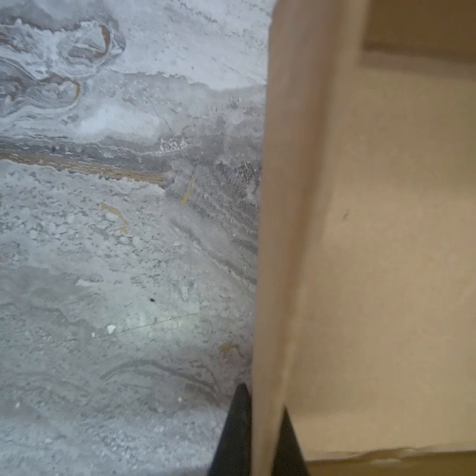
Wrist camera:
| the box located at (453, 225) distance along gripper axis | 53 mm |
| Wrist camera up/down from the tool axis toward the box located at (453, 225) | Up |
| the box located at (453, 225) left-right relation to gripper | Right |
